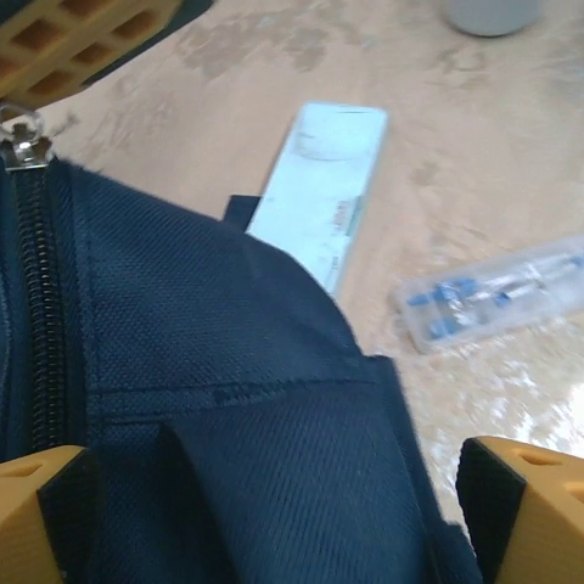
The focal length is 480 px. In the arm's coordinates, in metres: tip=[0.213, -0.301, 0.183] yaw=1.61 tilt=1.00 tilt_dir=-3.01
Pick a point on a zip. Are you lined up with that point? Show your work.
Zip: at (24, 149)
Spot straight below the gripper: (322, 528)
Error right in the picture ≈ -0.053 m
Error up in the picture ≈ 0.063 m
Picture right, in the arm's axes = (cos(yaw), sin(yaw)) = (cos(1.61), sin(1.61)) = (-0.039, 0.999)
Picture up, in the arm's axes = (-sin(yaw), cos(yaw)) = (-0.999, -0.039)
Move = error right · picture right + error up · picture up = -0.053 · (-0.039, 0.999) + 0.063 · (-0.999, -0.039) = (-0.061, -0.055) m
New position = tip + move = (0.213, -0.301) + (-0.061, -0.055) = (0.152, -0.356) m
Distance to move = √((-0.061)² + (-0.055)²) = 0.082 m
Lined up (within 0.02 m)? 0.082 ≥ 0.02, so no
